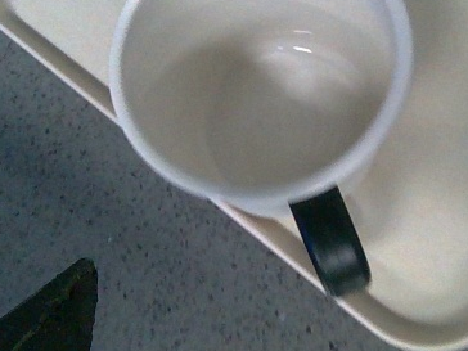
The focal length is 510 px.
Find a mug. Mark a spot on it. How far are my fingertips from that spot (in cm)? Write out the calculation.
Where the fingertips would meet: pixel (308, 276), depth ≈ 10.0 cm
Mug: pixel (262, 49), depth ≈ 24.0 cm
Ahead = object depth - fingertip depth = 24.0 - 10.0 = 14.0 cm
Right of the fingertips ≈ -1.0 cm
Down from the fingertips ≈ -7.5 cm
Straight-line distance = √(ahead² + right² + down²) = √(14.0² + (-1.0)² + (-7.5)²) = 15.9 cm
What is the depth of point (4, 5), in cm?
26.9
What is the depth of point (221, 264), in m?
0.22
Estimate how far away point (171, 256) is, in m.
0.23
